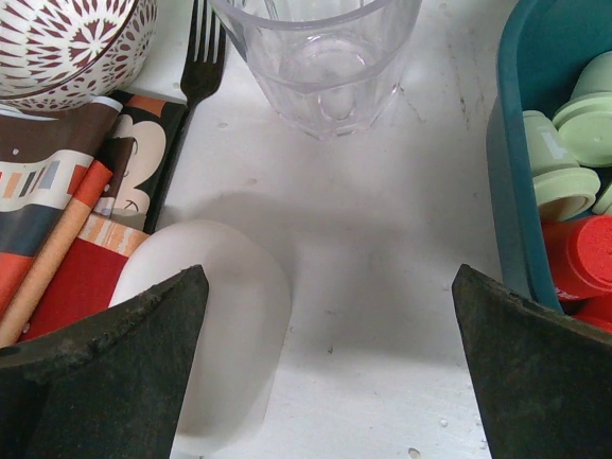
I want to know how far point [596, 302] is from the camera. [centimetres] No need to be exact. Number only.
15
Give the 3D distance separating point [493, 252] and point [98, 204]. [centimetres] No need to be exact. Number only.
19
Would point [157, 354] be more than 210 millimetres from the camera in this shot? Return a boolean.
false
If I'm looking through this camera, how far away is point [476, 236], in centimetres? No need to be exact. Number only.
19
